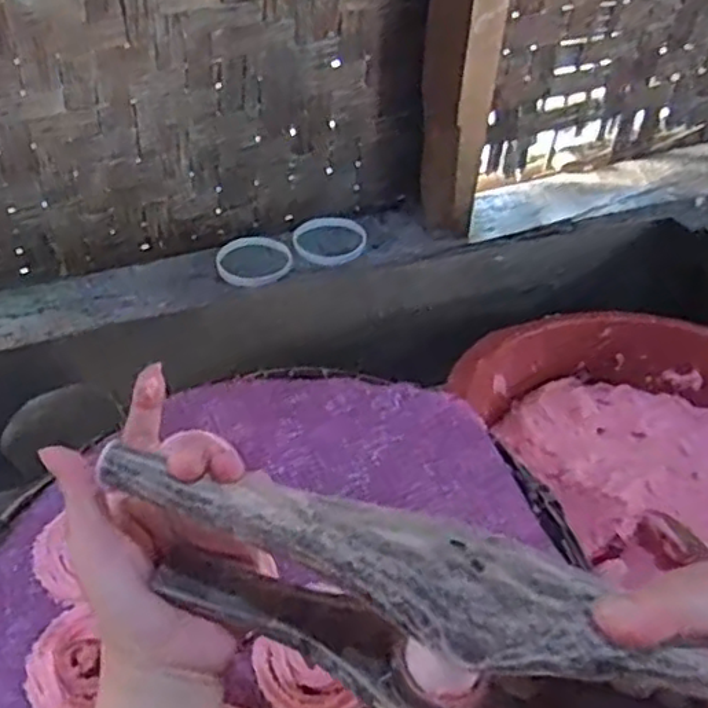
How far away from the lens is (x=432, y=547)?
0.34 metres

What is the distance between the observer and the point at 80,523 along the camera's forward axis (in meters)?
0.36

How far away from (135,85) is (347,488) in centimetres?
46.6

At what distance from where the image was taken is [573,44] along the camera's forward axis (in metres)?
0.97

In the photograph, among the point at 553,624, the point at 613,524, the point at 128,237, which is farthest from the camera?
the point at 128,237

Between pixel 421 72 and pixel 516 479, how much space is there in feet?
1.70

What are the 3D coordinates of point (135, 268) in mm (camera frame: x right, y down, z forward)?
(-261, -102, 909)

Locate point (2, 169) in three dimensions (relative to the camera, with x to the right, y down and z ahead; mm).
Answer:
(-365, -190, 763)

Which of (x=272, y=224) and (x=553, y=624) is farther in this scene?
(x=272, y=224)

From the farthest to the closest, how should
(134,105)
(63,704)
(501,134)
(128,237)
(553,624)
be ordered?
(501,134) → (128,237) → (134,105) → (63,704) → (553,624)

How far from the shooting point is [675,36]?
103.3 cm

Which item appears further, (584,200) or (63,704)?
(584,200)

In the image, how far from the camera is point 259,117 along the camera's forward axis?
85.0 cm

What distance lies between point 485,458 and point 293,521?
25.0cm

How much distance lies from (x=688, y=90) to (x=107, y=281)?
82.1 centimetres

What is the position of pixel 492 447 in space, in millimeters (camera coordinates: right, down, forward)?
(92, 61, 566)

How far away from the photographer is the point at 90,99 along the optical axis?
749 millimetres

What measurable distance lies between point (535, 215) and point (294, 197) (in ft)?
1.00

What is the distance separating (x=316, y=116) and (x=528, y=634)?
2.237ft

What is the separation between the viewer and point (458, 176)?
918 millimetres

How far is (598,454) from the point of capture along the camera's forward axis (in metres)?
0.75

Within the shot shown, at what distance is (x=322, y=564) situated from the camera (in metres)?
0.33

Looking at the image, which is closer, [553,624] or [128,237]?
[553,624]
